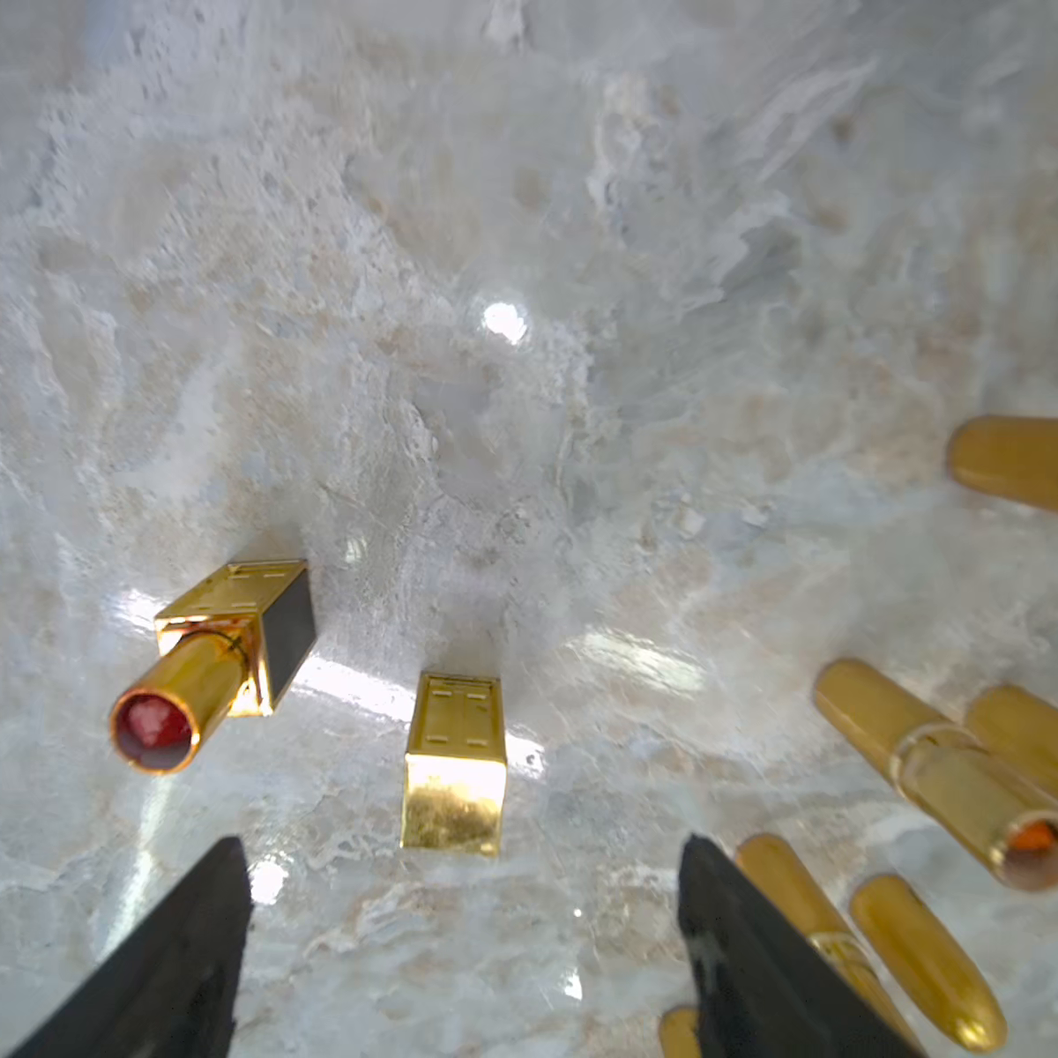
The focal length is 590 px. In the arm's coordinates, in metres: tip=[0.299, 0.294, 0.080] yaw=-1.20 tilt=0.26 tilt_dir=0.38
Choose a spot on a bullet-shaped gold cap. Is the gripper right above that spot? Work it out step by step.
Bullet-shaped gold cap: pixel (918, 949)
Where the gripper would land: (477, 732)
Error right in the picture: about 0.118 m
Error up in the picture: about -0.065 m
Picture right, in the arm's axes = (cos(yaw), sin(yaw)) = (cos(-1.20), sin(-1.20)) = (0.362, -0.932)
Picture up, in the arm's axes = (-sin(yaw), cos(yaw)) = (0.932, 0.362)
Move = error right * picture right + error up * picture up = 0.118 * (0.362, -0.932) + (-0.065) * (0.932, 0.362) = (-0.018, -0.134) m
New position = tip + move = (0.299, 0.294) + (-0.018, -0.134) = (0.281, 0.160) m
Length of the move = sqrt((-0.018)^2 + (-0.134)^2) = 0.135 m
Lined up (within 0.02 m)? 0.135 >= 0.02, so no
